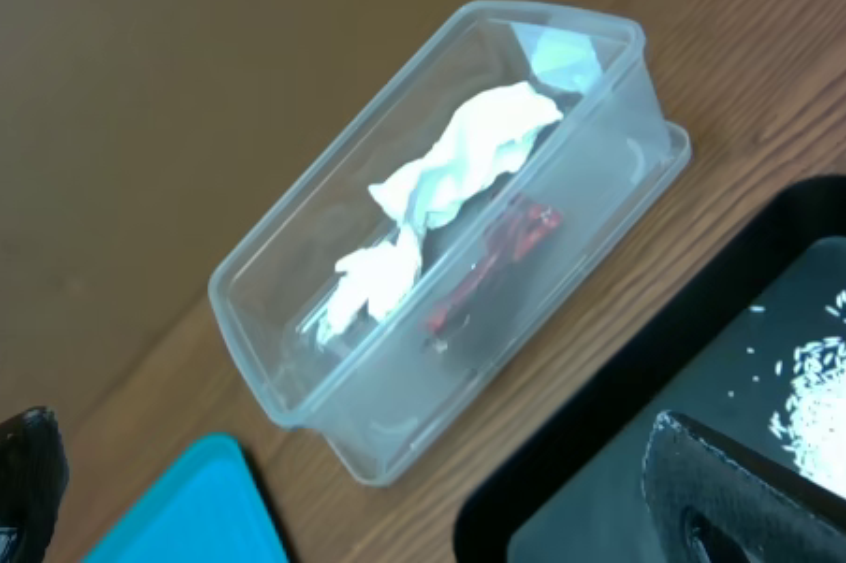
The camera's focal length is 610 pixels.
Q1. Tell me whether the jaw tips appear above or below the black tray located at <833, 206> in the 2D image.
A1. In the 2D image, the jaw tips are below the black tray located at <833, 206>.

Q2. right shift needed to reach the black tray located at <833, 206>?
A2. Yep.

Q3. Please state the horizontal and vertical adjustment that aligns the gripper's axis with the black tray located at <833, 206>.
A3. It's 24.1 centimeters to the right and 4.7 centimeters down in the gripper's frame.

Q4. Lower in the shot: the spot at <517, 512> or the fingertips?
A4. The spot at <517, 512> is lower in the shot.

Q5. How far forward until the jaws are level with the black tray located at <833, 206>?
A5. 20.9 centimeters from the fingertips.

